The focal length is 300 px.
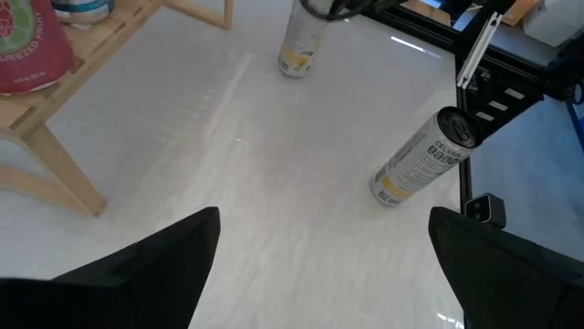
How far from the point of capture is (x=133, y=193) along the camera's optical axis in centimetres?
34.9

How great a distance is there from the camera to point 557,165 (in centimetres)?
192.6

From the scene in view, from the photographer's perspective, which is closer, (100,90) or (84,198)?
(84,198)

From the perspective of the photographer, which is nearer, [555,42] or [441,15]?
[441,15]

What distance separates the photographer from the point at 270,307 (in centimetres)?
32.6

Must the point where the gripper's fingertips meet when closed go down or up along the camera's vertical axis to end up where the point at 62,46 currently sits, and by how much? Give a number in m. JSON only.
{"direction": "up", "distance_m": 0.099}

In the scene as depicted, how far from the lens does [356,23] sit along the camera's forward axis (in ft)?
2.09

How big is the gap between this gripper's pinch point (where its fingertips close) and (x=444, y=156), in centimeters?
25.5

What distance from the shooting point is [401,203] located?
0.44m

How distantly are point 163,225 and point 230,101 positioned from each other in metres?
0.21

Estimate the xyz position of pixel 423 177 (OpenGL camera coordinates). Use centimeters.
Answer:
(15.4, -1.2, -35.2)

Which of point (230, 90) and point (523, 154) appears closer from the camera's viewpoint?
point (230, 90)

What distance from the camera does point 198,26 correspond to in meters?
0.51

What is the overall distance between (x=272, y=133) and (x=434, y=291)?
12.14 inches

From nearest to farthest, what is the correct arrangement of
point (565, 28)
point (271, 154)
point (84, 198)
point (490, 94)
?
point (84, 198)
point (271, 154)
point (490, 94)
point (565, 28)

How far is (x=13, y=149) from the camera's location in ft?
1.11

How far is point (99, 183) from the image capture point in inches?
13.57

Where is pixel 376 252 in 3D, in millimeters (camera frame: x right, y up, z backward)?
(108, -112, -390)

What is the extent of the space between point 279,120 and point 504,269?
0.40m

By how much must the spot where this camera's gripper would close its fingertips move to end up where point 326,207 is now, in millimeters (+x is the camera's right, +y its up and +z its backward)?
(33, -36, -294)

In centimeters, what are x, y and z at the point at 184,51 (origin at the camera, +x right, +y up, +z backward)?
(-17.8, 18.7, -47.6)

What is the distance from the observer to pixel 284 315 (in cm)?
32.6

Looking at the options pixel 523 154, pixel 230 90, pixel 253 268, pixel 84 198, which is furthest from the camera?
pixel 523 154

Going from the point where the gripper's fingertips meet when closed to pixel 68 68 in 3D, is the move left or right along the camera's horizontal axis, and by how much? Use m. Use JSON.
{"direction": "left", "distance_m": 0.167}

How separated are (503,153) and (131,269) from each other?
222.4cm

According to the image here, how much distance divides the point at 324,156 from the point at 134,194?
0.847 ft

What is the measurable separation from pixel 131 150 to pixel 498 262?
1.309 feet
